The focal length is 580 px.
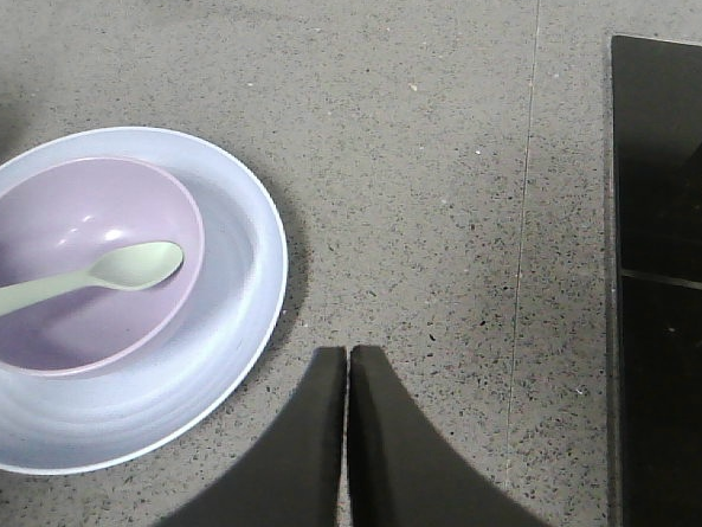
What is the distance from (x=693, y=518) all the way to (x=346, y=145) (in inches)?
11.93

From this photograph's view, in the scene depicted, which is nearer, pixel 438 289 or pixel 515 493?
pixel 515 493

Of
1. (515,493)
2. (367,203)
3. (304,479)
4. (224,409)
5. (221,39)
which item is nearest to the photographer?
(304,479)

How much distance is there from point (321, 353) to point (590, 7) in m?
0.513

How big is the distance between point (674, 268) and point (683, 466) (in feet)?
0.391

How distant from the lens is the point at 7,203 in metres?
0.341

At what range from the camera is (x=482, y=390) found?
1.072 ft

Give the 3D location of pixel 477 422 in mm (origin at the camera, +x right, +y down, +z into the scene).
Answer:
(68, 85, 318)

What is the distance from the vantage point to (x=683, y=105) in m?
0.437

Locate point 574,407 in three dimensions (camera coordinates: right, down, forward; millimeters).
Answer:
(121, 78, 322)

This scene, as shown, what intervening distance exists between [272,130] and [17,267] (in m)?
0.193

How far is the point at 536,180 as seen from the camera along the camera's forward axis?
406 millimetres

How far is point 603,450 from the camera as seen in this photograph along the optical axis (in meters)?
0.310

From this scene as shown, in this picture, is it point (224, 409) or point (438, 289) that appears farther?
point (438, 289)

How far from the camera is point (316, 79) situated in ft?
1.526

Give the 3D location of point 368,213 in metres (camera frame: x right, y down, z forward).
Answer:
(0.012, -0.034, 0.392)

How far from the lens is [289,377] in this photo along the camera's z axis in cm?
33.3

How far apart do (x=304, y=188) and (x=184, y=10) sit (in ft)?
0.790

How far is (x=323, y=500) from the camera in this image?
0.068 m

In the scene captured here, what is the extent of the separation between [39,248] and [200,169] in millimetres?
108

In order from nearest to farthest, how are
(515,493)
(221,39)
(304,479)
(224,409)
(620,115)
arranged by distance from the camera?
(304,479), (515,493), (224,409), (620,115), (221,39)

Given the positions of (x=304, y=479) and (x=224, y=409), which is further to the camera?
(x=224, y=409)

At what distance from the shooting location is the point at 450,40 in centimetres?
48.7
